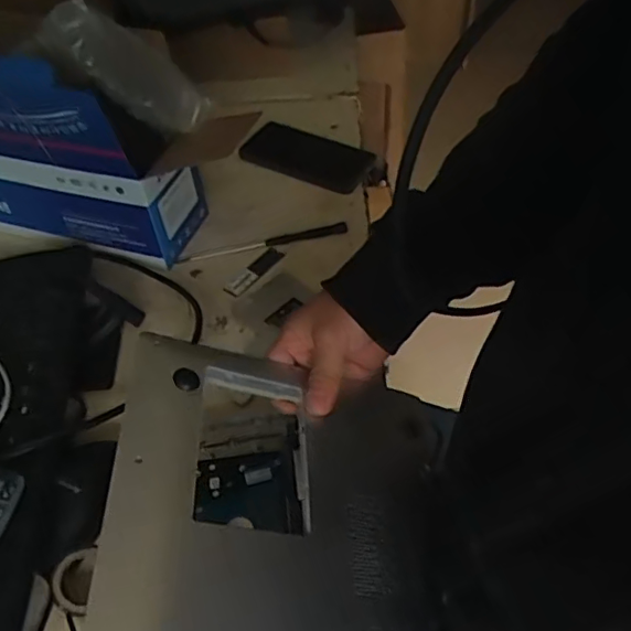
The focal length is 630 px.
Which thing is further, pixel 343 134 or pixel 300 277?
pixel 343 134

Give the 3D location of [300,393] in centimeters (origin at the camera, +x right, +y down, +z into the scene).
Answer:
(-1.1, 5.6, 44.9)

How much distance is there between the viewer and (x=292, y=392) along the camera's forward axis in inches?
17.61

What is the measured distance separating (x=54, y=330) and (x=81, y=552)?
0.21 metres

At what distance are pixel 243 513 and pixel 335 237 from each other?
12.69 inches

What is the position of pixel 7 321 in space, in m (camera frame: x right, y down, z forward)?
(-0.272, 0.005, 0.555)

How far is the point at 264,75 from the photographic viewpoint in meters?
0.79

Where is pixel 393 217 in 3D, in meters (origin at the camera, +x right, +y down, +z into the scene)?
(0.057, -0.072, 0.464)

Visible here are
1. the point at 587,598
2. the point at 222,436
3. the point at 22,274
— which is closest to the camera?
the point at 587,598

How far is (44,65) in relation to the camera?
445 millimetres

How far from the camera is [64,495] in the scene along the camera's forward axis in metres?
0.45

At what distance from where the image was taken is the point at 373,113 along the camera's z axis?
48.60 inches

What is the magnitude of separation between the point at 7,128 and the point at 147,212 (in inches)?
5.19

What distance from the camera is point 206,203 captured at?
0.68 m

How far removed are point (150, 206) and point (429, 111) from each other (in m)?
1.67

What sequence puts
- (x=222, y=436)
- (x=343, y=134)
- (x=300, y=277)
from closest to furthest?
(x=222, y=436)
(x=300, y=277)
(x=343, y=134)

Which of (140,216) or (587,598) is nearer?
(587,598)

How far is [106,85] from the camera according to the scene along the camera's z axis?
0.48 m

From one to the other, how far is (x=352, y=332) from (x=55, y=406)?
0.842ft

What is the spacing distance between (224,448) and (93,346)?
164mm

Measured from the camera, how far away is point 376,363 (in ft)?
1.58

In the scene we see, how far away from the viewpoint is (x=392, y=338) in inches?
18.78

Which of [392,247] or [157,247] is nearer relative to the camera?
[392,247]
